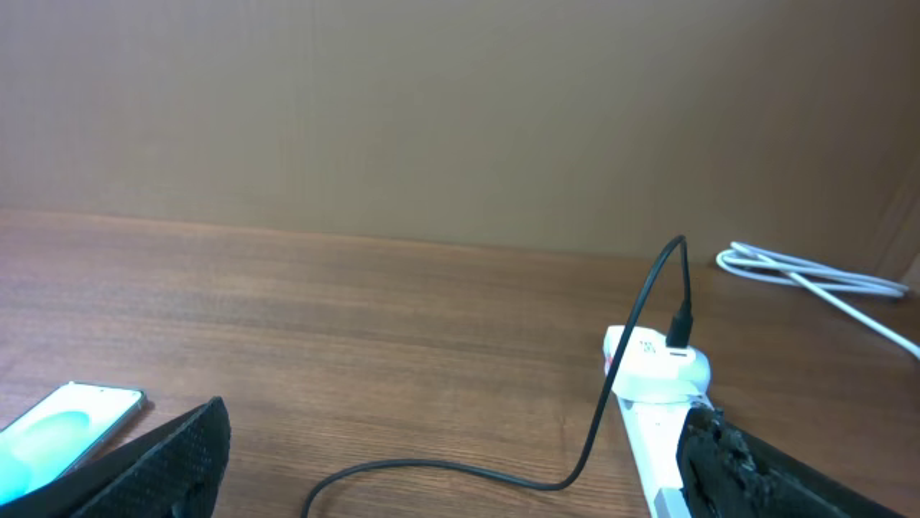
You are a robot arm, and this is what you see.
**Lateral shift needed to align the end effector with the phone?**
26.3 cm to the left

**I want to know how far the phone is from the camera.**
31.0 cm

